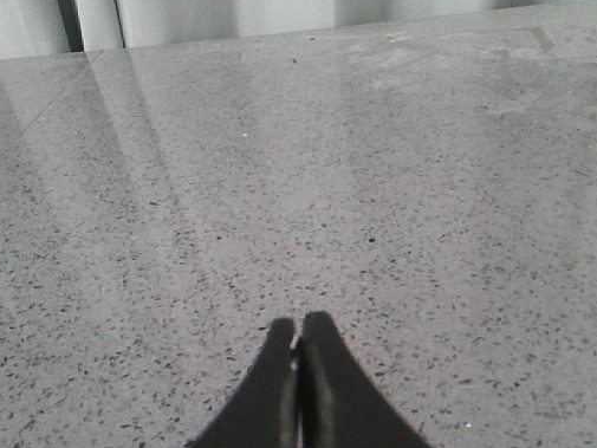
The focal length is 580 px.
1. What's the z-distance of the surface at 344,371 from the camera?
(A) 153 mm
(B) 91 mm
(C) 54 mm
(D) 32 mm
(B) 91 mm
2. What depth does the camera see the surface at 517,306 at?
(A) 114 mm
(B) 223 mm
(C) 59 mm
(B) 223 mm
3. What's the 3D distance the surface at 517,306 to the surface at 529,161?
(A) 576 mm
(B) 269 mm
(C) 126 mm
(C) 126 mm
